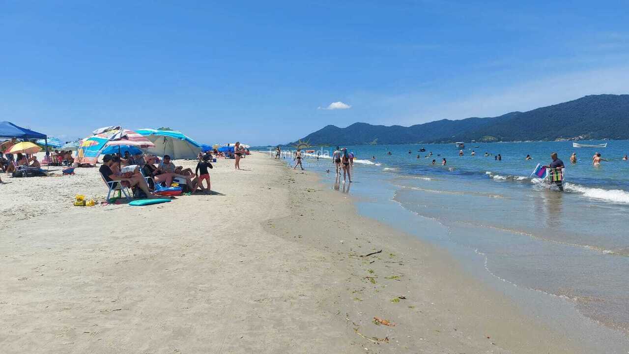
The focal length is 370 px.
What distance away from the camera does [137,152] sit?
18.0 m

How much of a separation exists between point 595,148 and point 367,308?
91.8 meters

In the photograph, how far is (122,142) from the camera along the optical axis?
474 inches

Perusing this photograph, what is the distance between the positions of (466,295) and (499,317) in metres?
0.60

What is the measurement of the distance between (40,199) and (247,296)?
8.96 meters

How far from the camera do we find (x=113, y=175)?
9562 mm

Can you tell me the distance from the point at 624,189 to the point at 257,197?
1622cm

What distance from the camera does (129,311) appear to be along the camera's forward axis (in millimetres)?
3414

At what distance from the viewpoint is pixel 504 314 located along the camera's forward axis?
3.99 metres

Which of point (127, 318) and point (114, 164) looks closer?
point (127, 318)

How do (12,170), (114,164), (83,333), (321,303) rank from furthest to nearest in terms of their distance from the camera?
(12,170)
(114,164)
(321,303)
(83,333)

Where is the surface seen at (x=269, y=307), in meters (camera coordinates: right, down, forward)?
(-0.46, 1.32, 3.73)

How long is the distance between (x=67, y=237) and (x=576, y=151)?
8530 cm

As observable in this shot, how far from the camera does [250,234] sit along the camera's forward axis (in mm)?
6555

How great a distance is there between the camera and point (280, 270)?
484 cm

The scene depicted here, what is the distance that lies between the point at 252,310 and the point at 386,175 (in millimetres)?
22289

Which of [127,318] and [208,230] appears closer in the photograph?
[127,318]

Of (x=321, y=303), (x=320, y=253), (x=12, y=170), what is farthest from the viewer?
(x=12, y=170)

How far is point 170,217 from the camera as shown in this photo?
25.1 ft

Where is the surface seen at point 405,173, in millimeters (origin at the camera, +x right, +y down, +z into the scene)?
(6769, -238, 27438)

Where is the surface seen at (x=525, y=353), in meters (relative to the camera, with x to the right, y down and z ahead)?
(1.84, 1.54, 3.20)

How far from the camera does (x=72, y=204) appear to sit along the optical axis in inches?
363

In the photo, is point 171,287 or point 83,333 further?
point 171,287
